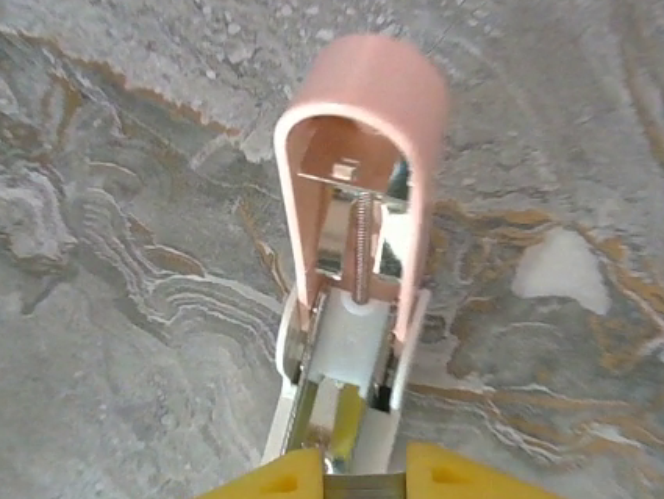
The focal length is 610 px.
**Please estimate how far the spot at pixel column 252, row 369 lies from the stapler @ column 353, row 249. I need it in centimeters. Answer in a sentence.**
The spot at pixel column 252, row 369 and the stapler @ column 353, row 249 are 4.8cm apart.

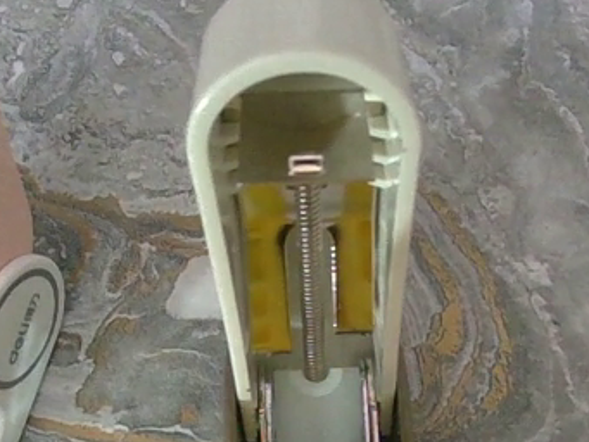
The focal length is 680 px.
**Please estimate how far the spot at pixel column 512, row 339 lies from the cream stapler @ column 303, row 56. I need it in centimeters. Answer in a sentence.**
The spot at pixel column 512, row 339 and the cream stapler @ column 303, row 56 are 7.5cm apart.

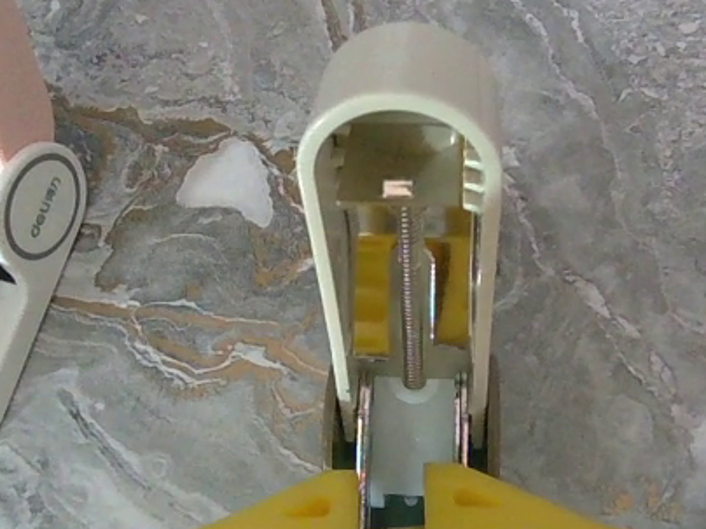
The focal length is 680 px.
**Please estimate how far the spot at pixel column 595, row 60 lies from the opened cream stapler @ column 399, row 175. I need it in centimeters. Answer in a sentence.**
The spot at pixel column 595, row 60 and the opened cream stapler @ column 399, row 175 are 8.3cm apart.

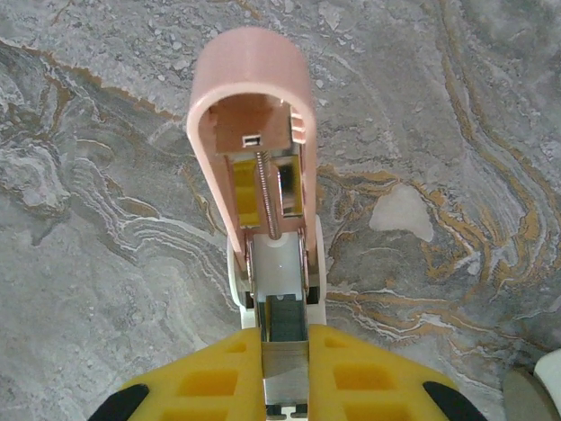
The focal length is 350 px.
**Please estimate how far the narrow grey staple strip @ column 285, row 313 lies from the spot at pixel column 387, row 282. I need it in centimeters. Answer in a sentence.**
The narrow grey staple strip @ column 285, row 313 and the spot at pixel column 387, row 282 are 4.0cm apart.

